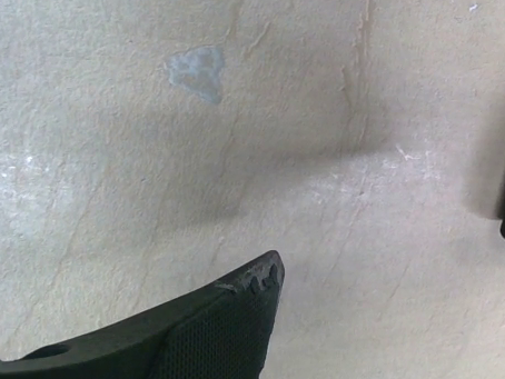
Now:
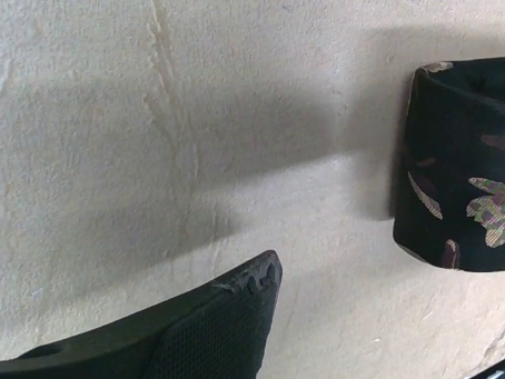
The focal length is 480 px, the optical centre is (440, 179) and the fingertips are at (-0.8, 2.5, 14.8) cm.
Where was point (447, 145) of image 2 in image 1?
out of view
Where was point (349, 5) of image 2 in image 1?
[503, 26]
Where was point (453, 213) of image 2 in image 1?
out of view
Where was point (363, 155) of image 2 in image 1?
[486, 155]
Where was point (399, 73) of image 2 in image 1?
out of view
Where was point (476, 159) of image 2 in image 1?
out of view
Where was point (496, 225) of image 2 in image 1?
out of view
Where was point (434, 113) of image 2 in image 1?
out of view
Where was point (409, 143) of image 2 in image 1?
out of view
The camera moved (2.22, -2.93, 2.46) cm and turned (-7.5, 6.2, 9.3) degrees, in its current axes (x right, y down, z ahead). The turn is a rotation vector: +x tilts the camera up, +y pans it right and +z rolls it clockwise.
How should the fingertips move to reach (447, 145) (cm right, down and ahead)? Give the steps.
In image 1: out of view, so can't triangulate
Depth ~ 15.6 cm
Right of the camera = (x - centre x) * depth / focal length = (447 - 440) * 15.6 / 480 = 0.2 cm
Down from the camera = (y - centre y) * depth / focal length = (145 - 179) * 15.6 / 480 = -1.1 cm
From the fingertips = (right, down, depth) - fingertips = (0.2, -1.1, 15.6) - (-0.8, 2.5, 14.8) = (1.0, -3.6, 0.8) cm
Between the fingers? no
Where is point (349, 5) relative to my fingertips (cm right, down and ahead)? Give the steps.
In image 1: (503, 26)
Lens distortion: small
With the camera's turn undone = (503, 26) rotated by (7.5, -6.2, -9.3) degrees = (421, -50)
Parallax in x = 421 - 349 = 72 px
Pixels from centre = 421 - 440 = -19 px
Depth = (focal length * move right - pixels from centre * move ahead) / parallax = (480 * 2.22 - (-19) * 2.46) / 72 = (1065.6 - (-46.74)) / 72 = 1112.34 / 72 = 15.4 cm
Right of the camera = (x - centre x) * depth / focal length = (349 - 440) * 15.4 / 480 = -2.9 cm
Down from the camera = (y - centre y) * depth / focal length = (5 - 179) * 15.4 / 480 = -5.6 cm
From the fingertips = (right, down, depth) - fingertips = (-2.9, -5.6, 15.4) - (-0.8, 2.5, 14.8) = (-2.1, -8.1, 0.6) cm
Between the fingers? no
